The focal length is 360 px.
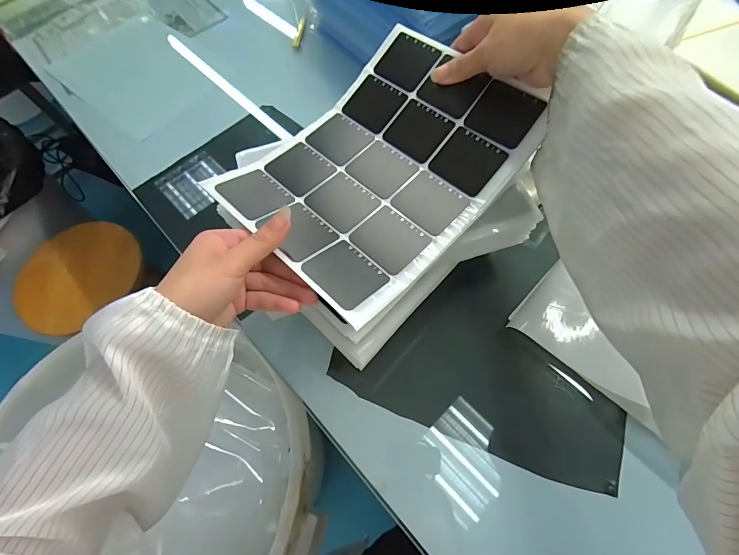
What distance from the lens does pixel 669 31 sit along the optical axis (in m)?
0.322

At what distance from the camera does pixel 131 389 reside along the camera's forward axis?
0.733 ft

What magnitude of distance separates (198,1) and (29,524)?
2.838ft

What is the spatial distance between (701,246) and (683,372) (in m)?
0.065

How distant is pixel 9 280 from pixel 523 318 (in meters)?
1.049

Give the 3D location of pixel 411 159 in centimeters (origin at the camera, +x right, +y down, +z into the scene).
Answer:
(4.0, -11.3, 34.6)

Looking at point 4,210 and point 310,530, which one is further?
point 4,210

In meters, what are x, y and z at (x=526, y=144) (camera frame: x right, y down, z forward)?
(0.138, -0.117, 0.319)

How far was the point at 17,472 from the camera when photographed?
0.228 m

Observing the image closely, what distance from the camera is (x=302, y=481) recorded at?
0.513 m

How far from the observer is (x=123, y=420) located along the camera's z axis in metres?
0.233

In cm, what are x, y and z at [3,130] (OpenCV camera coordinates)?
(-84.5, -34.0, 83.6)

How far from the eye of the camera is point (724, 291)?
171 millimetres

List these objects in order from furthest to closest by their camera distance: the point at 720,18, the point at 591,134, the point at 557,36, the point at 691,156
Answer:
the point at 720,18
the point at 557,36
the point at 591,134
the point at 691,156

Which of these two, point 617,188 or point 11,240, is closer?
point 617,188

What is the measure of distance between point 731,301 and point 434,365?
45.0 cm

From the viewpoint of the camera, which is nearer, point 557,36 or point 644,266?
point 644,266

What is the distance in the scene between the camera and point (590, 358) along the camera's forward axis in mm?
340

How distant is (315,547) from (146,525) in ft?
0.922

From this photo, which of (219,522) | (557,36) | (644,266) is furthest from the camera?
(219,522)

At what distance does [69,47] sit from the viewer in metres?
0.658

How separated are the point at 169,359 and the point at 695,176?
1.040 feet

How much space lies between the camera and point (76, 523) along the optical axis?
26.9 cm
